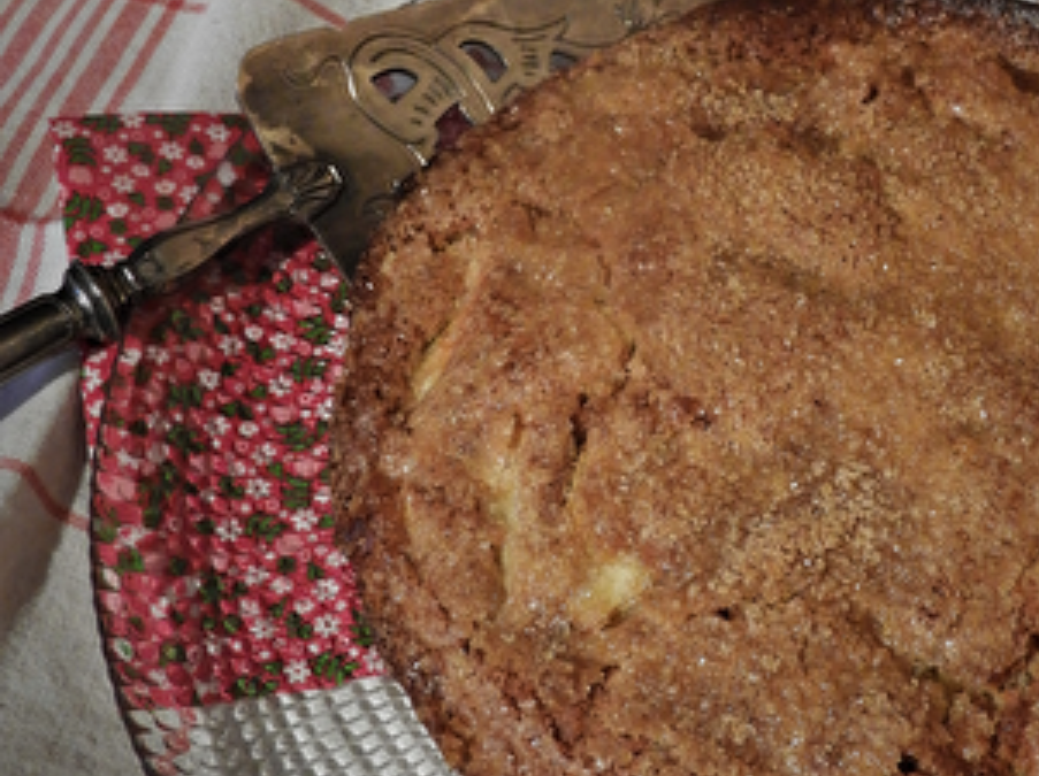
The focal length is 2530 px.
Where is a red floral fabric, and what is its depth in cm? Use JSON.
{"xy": [208, 425], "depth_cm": 47.8}
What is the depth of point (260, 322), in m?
0.489
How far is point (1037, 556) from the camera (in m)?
0.423
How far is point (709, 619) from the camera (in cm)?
41.8
